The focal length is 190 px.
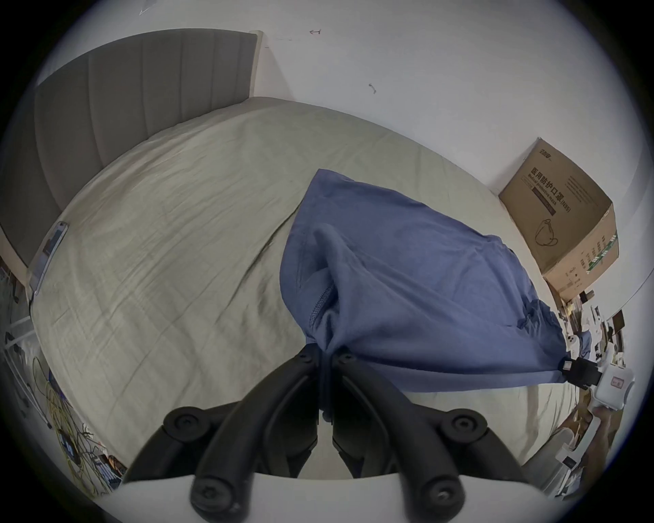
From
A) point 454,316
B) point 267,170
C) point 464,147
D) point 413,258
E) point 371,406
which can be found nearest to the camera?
point 371,406

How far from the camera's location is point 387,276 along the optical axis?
0.709 ft

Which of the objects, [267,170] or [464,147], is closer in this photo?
[267,170]

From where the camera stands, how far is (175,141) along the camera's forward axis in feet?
1.003

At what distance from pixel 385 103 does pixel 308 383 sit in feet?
3.413

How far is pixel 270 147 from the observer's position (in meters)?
0.350

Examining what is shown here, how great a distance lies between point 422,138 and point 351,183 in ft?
2.620

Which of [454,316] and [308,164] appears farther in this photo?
[308,164]

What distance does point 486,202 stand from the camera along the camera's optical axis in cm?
59.3

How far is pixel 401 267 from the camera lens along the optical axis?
0.233 m

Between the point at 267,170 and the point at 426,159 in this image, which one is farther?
the point at 426,159

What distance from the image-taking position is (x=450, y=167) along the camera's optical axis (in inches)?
27.37

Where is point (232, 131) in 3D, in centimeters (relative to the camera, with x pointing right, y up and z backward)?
(-23.6, 32.7, -37.3)

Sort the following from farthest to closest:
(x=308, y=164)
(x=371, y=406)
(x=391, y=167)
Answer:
1. (x=391, y=167)
2. (x=308, y=164)
3. (x=371, y=406)

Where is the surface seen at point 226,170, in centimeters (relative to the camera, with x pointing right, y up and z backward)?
(-17.0, 15.4, -27.5)

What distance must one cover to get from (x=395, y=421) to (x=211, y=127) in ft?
2.024

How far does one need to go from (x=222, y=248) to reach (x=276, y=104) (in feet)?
2.607

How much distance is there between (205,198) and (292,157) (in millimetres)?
190

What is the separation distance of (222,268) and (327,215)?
0.150 metres

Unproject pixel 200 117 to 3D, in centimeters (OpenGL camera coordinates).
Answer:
(-43.1, 49.1, -43.9)

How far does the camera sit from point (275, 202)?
0.837 feet

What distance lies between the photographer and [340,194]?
292mm

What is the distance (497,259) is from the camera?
297 millimetres
